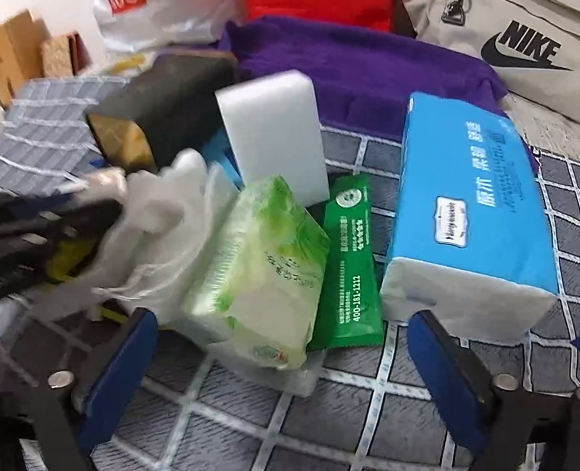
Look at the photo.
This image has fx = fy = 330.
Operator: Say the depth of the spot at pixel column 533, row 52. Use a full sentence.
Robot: The spot at pixel column 533, row 52 has a depth from the camera of 29.1 centimetres.
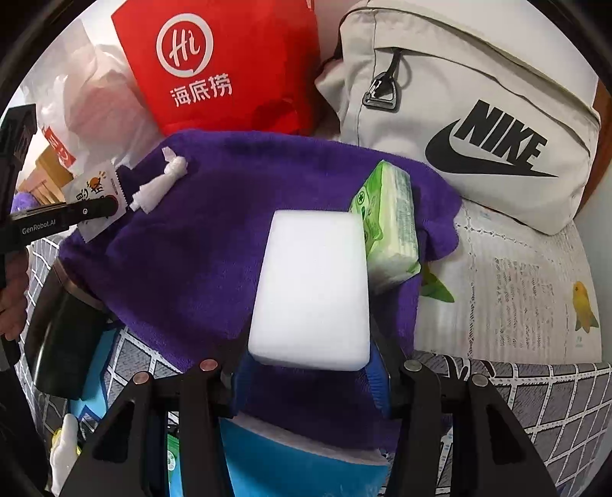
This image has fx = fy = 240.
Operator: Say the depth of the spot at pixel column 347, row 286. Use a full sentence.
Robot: The spot at pixel column 347, row 286 has a depth from the camera of 10.3 centimetres.
